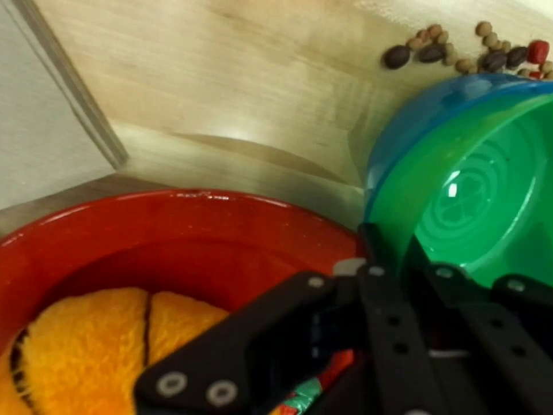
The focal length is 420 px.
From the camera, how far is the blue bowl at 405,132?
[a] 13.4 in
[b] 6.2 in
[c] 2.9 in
b
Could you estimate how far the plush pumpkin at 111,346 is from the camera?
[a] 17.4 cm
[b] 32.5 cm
a
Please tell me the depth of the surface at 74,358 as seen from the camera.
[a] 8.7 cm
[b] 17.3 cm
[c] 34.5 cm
b
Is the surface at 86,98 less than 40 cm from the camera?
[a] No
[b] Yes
b
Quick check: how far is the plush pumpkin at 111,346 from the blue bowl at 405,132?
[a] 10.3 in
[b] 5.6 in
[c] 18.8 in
b
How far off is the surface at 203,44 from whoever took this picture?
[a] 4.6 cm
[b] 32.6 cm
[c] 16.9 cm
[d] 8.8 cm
c
